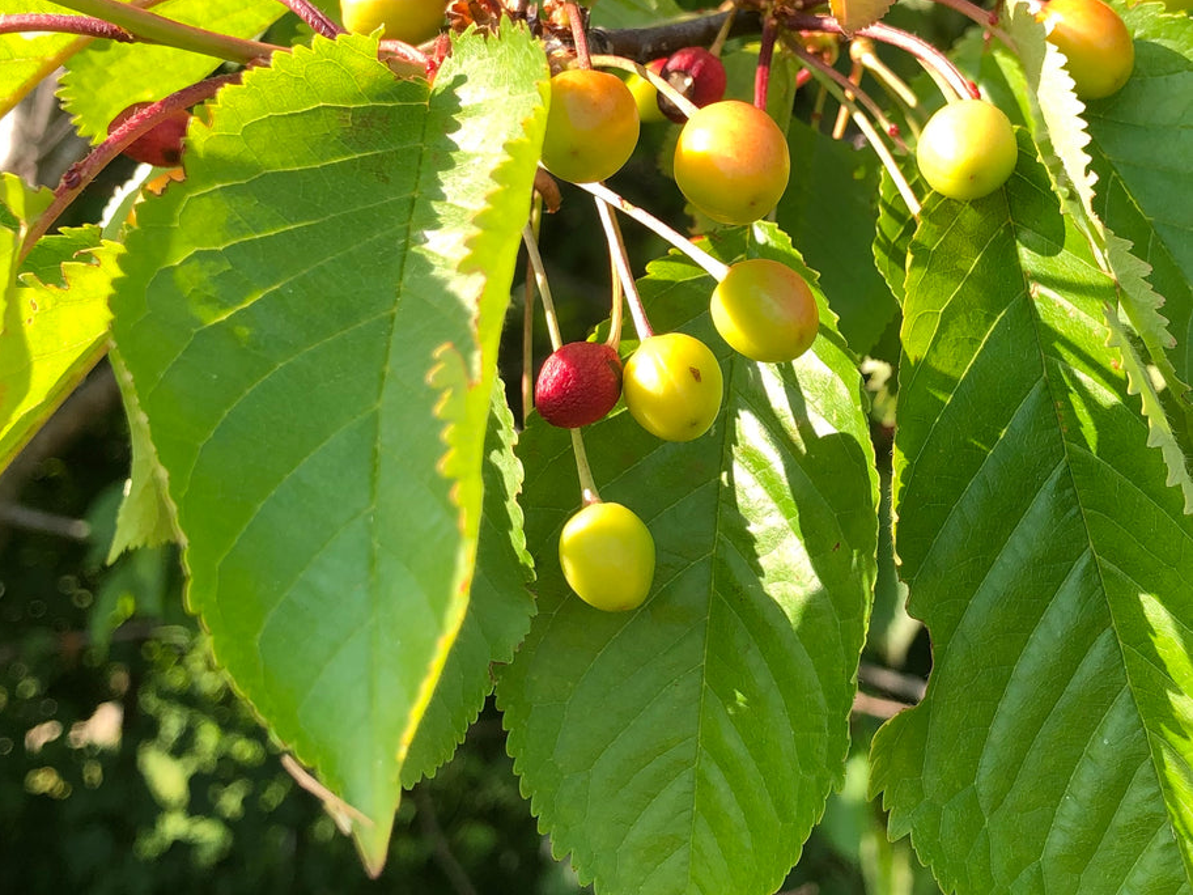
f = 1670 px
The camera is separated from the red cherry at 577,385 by 17 centimetres.
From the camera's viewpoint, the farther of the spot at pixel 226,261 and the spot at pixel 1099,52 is the spot at pixel 1099,52.
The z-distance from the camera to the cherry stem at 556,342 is 17 centimetres.
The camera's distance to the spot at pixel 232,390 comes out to 14 centimetres.
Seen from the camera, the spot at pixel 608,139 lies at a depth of 15 centimetres.
